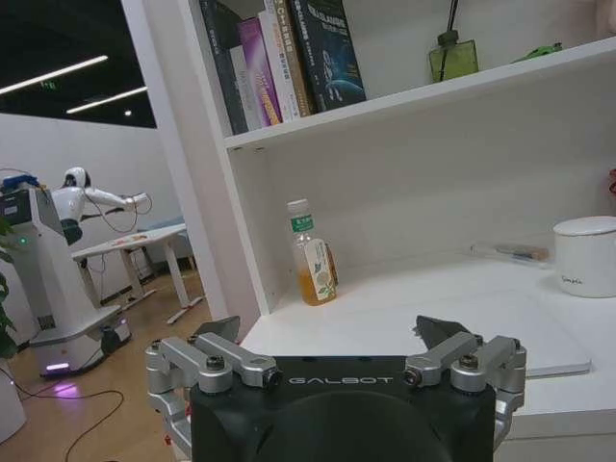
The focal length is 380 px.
How far away from the viewer does point [165, 185] sit in inches? Just the number.
210.3
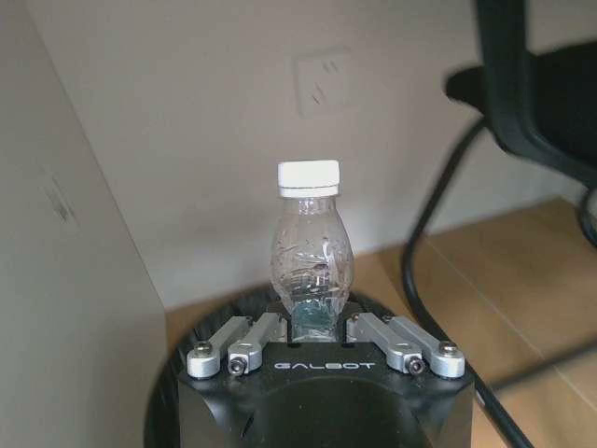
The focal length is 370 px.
How far away from the viewer does point [172, 314] sit in inches? Just the number.
29.2
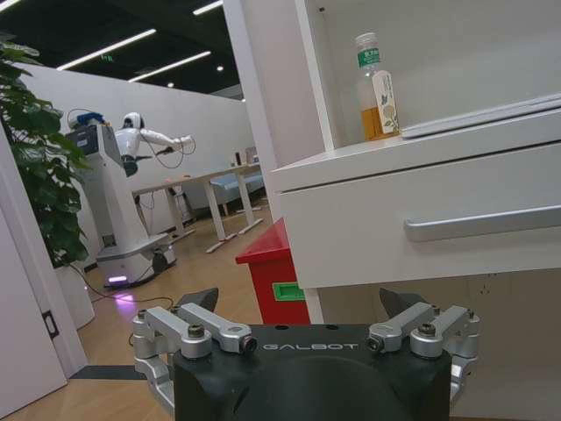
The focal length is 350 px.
How far away from the viewer does point [184, 52] sit in inches? Just the number.
243.3
